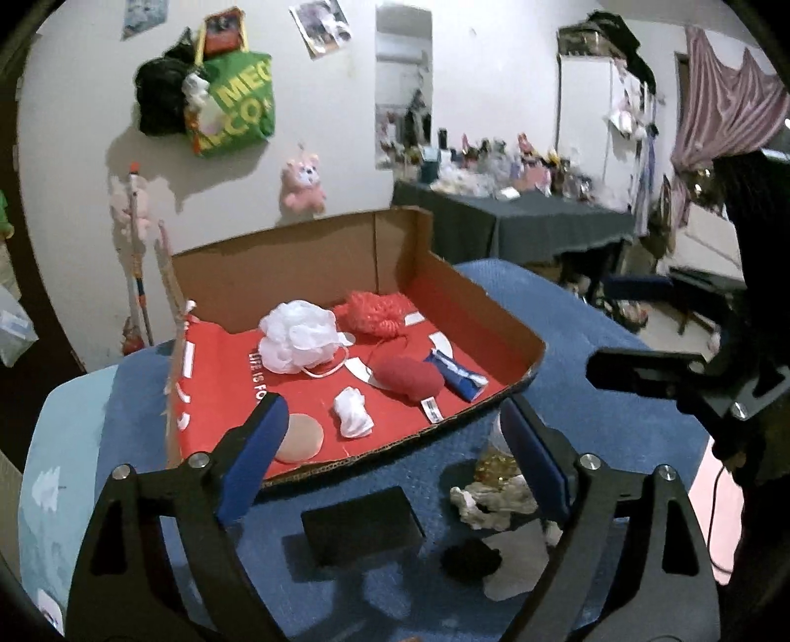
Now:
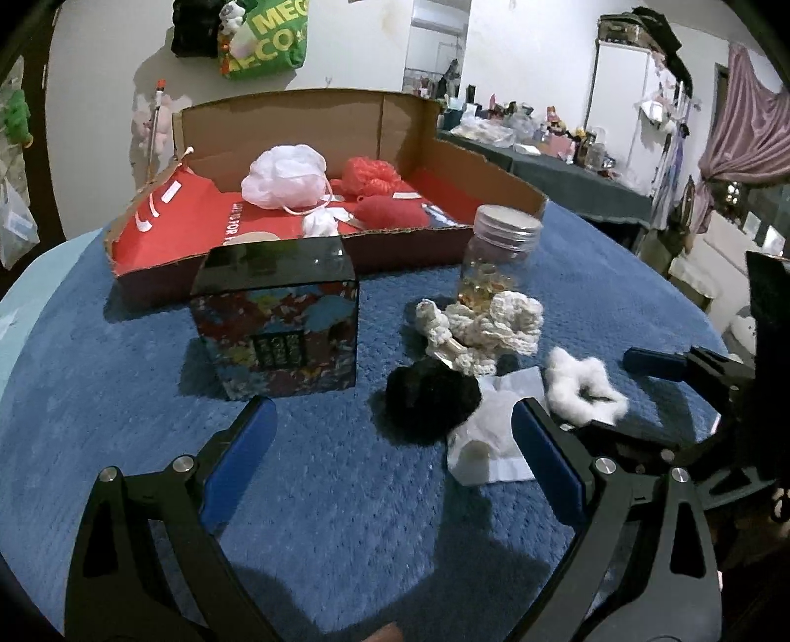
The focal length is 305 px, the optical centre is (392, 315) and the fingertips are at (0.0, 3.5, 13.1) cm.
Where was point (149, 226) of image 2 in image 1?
[187, 418]
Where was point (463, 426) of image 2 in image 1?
[491, 570]
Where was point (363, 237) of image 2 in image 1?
[401, 444]
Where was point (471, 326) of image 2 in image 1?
[491, 501]
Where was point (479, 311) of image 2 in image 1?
[496, 487]
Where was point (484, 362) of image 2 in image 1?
[502, 520]
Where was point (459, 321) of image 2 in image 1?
[482, 497]
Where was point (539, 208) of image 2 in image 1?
[541, 353]
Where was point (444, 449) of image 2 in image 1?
[480, 586]
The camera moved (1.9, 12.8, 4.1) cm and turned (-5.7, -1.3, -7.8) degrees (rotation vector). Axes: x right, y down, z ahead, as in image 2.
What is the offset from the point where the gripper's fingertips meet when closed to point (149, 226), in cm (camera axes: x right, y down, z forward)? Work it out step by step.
Same point in image 1: (187, 418)
Lens distortion: too large to triangulate
Estimated depth ≈ 20.4 cm
Right of the camera ≈ -22.2 cm
Down from the camera ≈ -8.1 cm
From the fingertips = (right, down, depth) − fingertips = (-22.2, -8.1, 20.4) − (0.0, 3.5, 13.1) = (-22.2, -11.6, 7.3) cm
If I closed now, would that point be between the fingertips? no
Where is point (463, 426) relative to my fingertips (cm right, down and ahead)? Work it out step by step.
Same point in image 1: (491, 570)
Lens distortion: too large to triangulate
Estimated depth ≈ 13.1 cm
Right of the camera ≈ 3.3 cm
Down from the camera ≈ 5.1 cm
From the fingertips = (right, down, depth) − fingertips = (3.3, 5.1, 13.1) − (0.0, 3.5, 13.1) = (3.3, 1.6, 0.0) cm
If I closed now, would that point be between the fingertips? maybe
